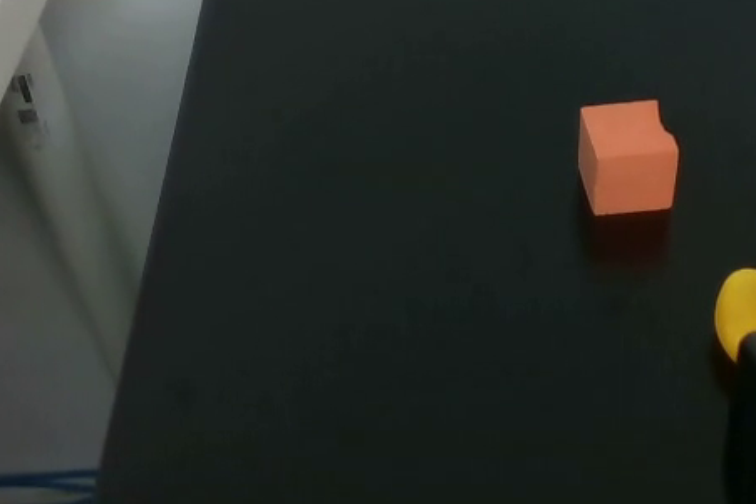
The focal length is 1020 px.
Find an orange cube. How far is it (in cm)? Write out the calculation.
Pixel: (627, 156)
Endpoints: (623, 102), (633, 213)
Span in pixels = √((633 − 623)² + (213 − 102)²) = 111 px
Actual span ≈ 5.5 cm
Distance = focal length × actual span ÷ span in pixels = 1020 × 5.5 ÷ 111 = 50.5 cm
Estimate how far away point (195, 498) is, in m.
0.379
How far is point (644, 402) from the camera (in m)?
0.400
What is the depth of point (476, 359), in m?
0.421
